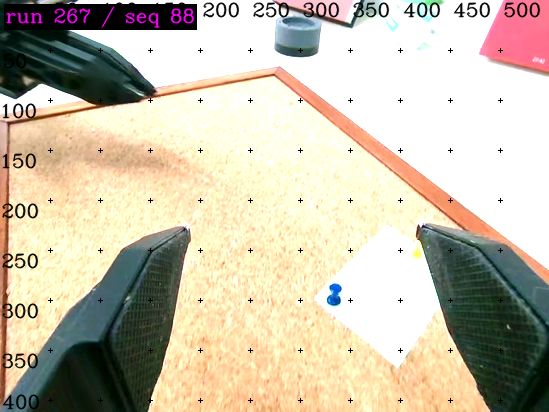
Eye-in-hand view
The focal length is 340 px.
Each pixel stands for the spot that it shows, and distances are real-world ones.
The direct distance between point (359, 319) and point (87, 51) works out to 22.2 cm.
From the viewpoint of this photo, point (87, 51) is 20.4 cm away.
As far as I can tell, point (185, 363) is 15.0 cm from the camera.
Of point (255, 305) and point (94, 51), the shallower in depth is point (255, 305).
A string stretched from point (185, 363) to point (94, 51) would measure 18.8 cm.
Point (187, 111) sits 31.2 cm from the camera.
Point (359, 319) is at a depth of 17.0 cm.
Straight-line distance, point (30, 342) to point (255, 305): 10.8 cm.
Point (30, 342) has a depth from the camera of 15.8 cm.
